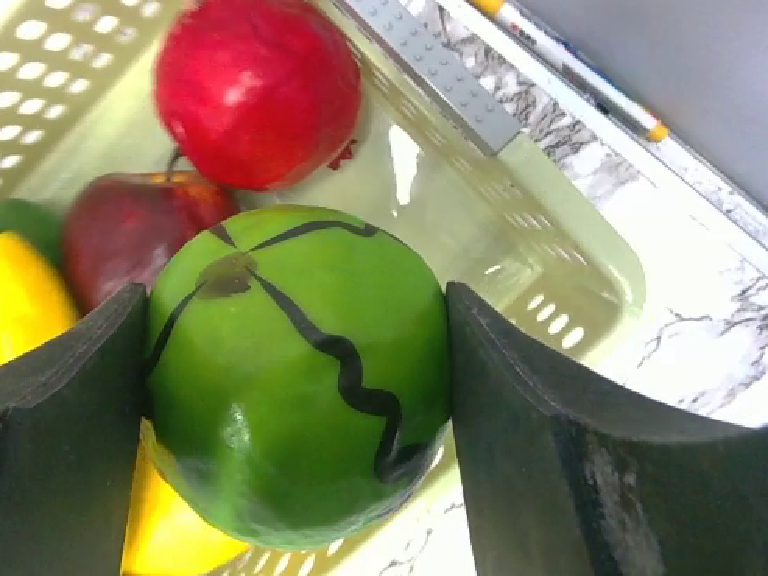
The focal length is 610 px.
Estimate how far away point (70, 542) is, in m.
0.088
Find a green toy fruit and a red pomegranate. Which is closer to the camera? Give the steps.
Green toy fruit: at (299, 347), depth ~ 10.9 cm
Red pomegranate: at (257, 73), depth ~ 19.2 cm
Compare the depths: 10.9 < 19.2
Closer to the camera: green toy fruit
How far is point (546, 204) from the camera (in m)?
0.180
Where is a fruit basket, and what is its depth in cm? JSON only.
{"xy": [42, 114], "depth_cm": 25.3}
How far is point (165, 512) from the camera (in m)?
0.221
